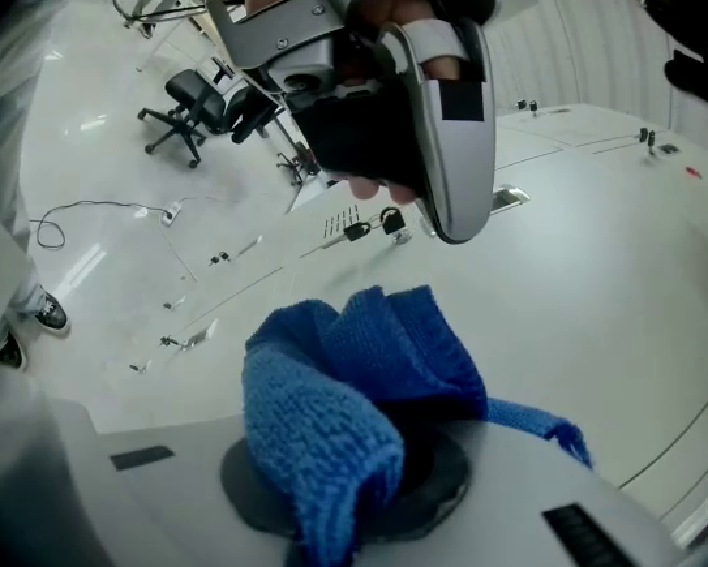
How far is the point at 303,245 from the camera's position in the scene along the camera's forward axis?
304mm

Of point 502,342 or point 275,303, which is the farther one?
point 275,303

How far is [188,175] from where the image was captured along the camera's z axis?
3.812 ft

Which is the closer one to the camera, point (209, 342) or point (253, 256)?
point (209, 342)

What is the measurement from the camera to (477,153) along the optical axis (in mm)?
67

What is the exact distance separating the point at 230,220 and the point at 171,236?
572 millimetres

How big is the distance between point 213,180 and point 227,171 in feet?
0.898

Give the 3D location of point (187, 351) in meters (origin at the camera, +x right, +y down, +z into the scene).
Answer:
(-0.302, 0.119, 0.280)

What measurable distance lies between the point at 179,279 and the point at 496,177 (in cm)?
139.6

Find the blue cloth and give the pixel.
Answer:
(348, 392)

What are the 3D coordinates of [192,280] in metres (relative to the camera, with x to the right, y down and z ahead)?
(-0.985, -0.027, 1.004)

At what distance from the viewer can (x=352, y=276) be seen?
0.189 metres

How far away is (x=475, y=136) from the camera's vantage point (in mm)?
63

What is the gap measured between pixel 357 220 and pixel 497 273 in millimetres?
192

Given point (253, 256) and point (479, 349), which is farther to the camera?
point (253, 256)

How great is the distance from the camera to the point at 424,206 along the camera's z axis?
0.107 m

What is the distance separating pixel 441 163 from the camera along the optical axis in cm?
7.2

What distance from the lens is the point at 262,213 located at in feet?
6.217
